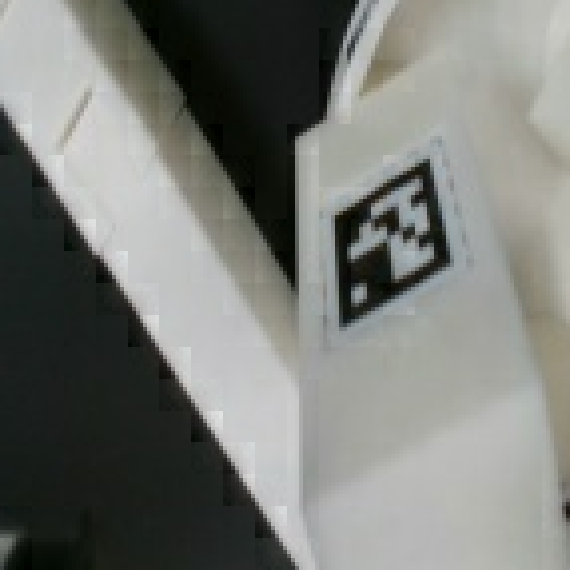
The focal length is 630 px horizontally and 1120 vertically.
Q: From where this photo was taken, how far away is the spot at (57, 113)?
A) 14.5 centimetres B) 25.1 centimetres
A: A
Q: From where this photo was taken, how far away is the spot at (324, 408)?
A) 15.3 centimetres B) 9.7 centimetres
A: B
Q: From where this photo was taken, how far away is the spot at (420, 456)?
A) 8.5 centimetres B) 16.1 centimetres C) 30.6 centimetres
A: A
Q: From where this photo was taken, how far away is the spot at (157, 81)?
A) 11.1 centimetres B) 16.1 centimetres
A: B
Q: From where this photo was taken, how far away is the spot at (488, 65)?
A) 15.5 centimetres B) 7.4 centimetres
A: A
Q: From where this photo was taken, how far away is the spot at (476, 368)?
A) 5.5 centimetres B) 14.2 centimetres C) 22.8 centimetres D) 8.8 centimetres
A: D
